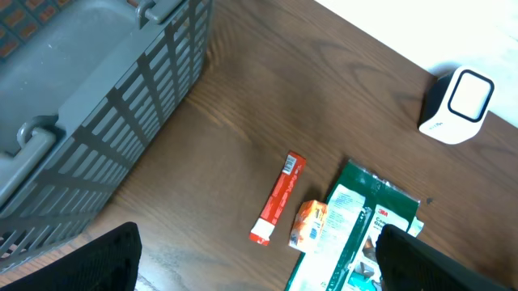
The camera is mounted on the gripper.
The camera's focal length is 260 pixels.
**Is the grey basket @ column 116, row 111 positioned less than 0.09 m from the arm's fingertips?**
nope

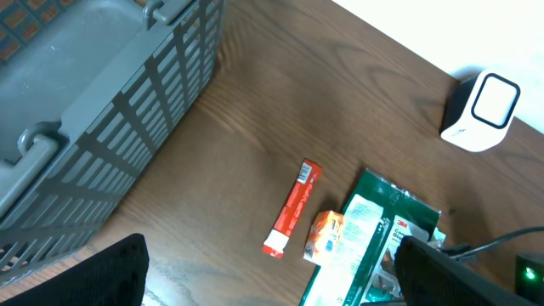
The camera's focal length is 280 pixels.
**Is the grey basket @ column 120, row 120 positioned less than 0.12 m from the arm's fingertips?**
nope

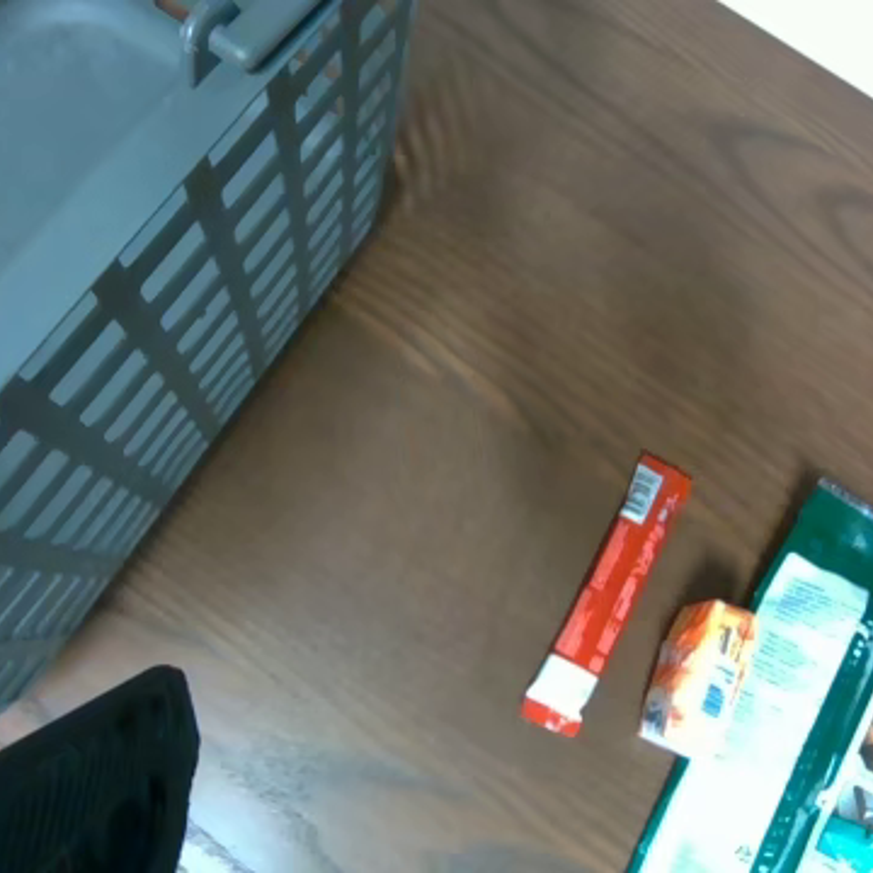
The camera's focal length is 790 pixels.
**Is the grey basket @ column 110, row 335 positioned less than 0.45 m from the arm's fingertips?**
yep

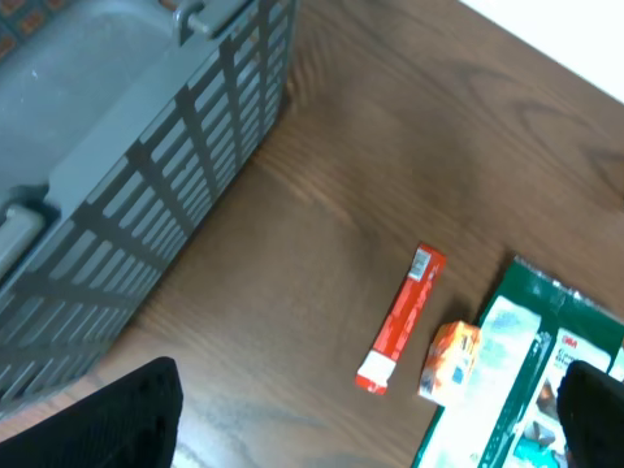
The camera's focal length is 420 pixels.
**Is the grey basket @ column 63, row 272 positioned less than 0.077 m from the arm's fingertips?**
nope

